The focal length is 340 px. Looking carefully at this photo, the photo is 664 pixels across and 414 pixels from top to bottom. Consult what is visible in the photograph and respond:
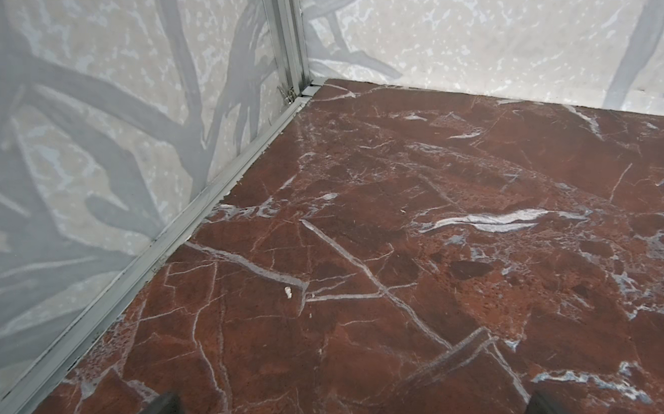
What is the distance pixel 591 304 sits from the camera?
0.191 meters

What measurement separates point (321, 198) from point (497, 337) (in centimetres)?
16.3

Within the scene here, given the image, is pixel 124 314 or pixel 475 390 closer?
pixel 475 390

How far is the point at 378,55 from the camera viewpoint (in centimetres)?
44.1

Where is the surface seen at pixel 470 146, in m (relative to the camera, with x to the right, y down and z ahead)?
(0.133, -0.054, 0.313)

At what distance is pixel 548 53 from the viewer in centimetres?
36.0

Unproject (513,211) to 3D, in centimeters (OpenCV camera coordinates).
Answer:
(14.1, 0.3, 25.1)

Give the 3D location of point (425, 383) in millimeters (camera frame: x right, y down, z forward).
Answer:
(50, 88, 173)

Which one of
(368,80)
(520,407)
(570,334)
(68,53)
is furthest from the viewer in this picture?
(368,80)

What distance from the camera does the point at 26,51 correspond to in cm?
23.7

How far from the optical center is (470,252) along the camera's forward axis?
9.01 inches

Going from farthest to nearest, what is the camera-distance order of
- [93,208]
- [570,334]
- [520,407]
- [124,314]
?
[93,208] → [124,314] → [570,334] → [520,407]

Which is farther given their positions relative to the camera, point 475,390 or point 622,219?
point 622,219

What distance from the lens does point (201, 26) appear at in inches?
14.00

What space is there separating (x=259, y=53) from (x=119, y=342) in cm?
34.3

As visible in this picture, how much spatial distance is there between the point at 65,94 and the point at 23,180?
6.3 cm

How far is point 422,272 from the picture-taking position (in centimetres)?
22.2

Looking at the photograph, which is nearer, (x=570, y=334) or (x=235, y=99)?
(x=570, y=334)

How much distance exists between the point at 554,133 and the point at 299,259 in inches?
10.51

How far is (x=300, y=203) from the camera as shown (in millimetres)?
285

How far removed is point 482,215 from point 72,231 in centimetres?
31.7

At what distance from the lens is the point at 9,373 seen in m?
0.255

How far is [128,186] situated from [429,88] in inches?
13.96
